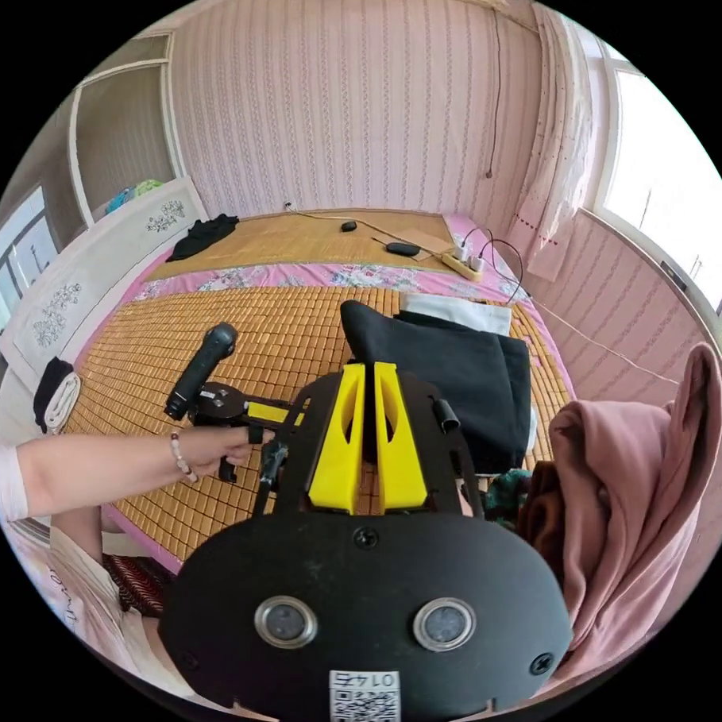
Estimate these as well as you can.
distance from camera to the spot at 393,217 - 118.1 centimetres
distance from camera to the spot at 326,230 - 103.9 centimetres
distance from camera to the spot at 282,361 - 50.0 centimetres
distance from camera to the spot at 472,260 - 69.2 centimetres
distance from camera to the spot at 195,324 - 60.9 centimetres
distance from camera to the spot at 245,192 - 124.8 centimetres
